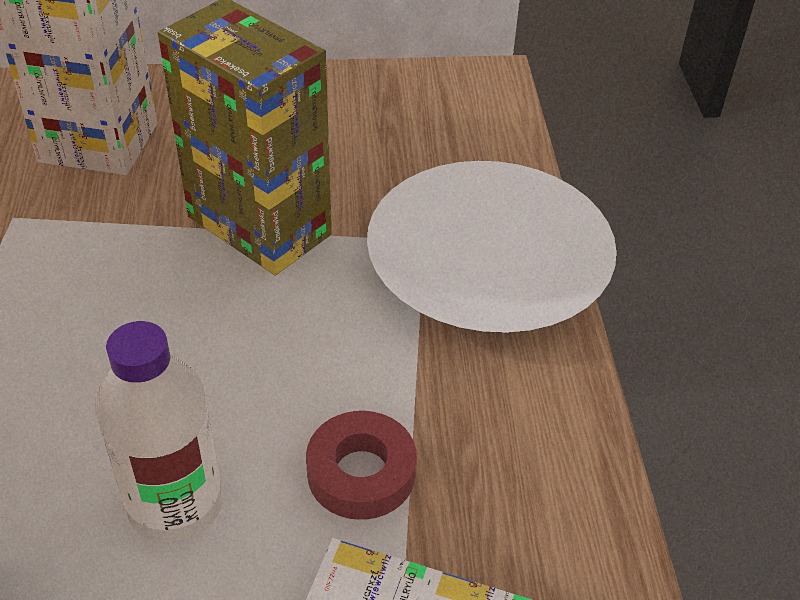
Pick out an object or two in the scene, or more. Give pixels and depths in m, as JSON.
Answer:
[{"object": "bottle", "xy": [158, 436], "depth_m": 0.536}, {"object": "plate", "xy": [491, 246], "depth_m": 0.783}]

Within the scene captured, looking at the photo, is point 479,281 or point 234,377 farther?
point 479,281

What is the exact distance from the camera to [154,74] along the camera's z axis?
0.933 metres

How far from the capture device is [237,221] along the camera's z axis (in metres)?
0.754

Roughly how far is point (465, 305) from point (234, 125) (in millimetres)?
203

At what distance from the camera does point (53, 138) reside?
2.697 feet

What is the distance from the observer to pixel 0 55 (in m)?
1.042

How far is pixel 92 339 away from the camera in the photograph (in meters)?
0.715

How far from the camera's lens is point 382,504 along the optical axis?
2.020 ft

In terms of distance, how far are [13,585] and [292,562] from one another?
0.514 ft

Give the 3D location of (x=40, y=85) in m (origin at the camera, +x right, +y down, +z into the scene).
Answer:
(-0.271, -0.162, 0.785)

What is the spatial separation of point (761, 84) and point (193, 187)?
5.462 feet

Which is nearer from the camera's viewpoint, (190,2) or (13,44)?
(13,44)

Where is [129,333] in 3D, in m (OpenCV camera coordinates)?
(-0.137, 0.017, 0.527)

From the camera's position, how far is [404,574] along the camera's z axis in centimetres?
57.5

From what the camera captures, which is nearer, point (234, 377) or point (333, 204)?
point (234, 377)

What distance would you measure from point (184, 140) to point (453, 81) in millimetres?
293

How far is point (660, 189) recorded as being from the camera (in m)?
1.894
